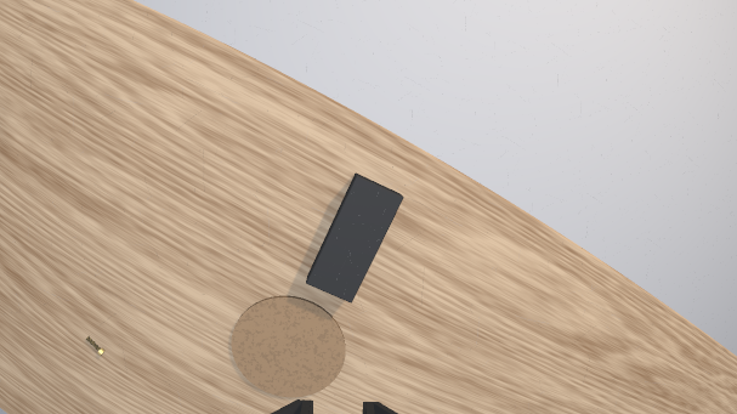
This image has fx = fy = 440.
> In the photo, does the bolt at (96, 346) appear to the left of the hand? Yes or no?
yes
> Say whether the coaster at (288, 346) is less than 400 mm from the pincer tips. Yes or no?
yes
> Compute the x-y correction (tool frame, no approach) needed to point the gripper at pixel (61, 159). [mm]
257 mm left, 59 mm up
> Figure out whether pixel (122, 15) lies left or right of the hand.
left
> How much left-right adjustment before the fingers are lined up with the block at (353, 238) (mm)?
8 mm right
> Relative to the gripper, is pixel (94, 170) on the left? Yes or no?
yes
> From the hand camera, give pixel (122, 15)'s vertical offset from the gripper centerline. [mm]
183 mm up
